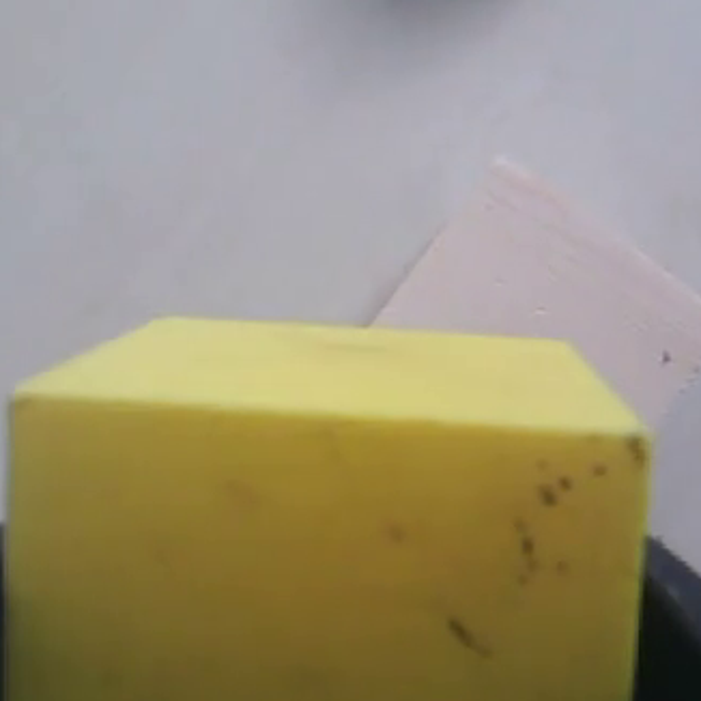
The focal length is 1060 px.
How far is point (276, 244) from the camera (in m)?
0.370
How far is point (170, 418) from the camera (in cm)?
9.4
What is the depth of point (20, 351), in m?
0.362
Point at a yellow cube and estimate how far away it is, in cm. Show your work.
Position in the image: (321, 566)
Opposite edges: (7, 603), (637, 607)
Span in pixels = √((637 - 7)² + (607 - 603)²) = 630 px
Actual span ≈ 5.7 cm
Depth = focal length × actual span / span in pixels = 1060 × 5.7 / 630 = 9.6 cm
